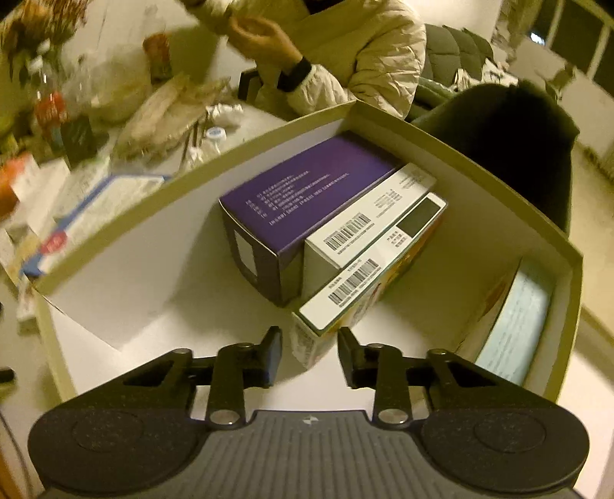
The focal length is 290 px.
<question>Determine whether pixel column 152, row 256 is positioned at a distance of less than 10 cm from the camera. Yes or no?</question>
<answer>no</answer>
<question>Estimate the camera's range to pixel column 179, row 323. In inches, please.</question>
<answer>8.7</answer>
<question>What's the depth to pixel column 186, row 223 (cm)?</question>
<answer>18.3</answer>
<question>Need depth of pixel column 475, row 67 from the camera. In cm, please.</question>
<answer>159.9</answer>
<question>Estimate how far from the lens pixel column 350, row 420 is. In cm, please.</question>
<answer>5.5</answer>
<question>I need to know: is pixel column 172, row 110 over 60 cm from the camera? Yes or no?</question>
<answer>no</answer>
